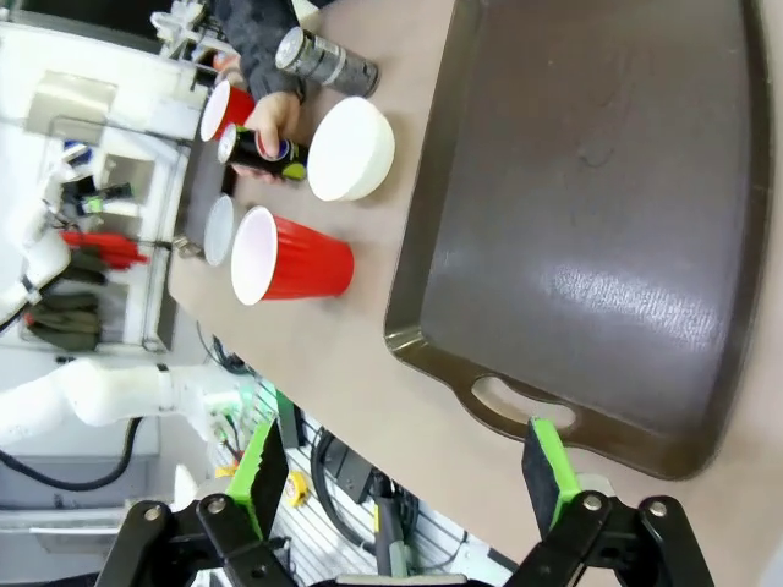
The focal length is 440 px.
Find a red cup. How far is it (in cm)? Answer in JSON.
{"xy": [284, 259], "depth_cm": 40.9}
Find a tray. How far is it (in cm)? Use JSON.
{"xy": [582, 253], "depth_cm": 29.2}
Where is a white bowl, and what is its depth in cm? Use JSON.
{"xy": [351, 149], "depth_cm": 42.9}
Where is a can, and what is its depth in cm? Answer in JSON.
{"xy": [306, 55], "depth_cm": 41.5}
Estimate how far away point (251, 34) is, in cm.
52.4
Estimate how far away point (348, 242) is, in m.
0.49
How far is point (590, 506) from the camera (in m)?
0.10
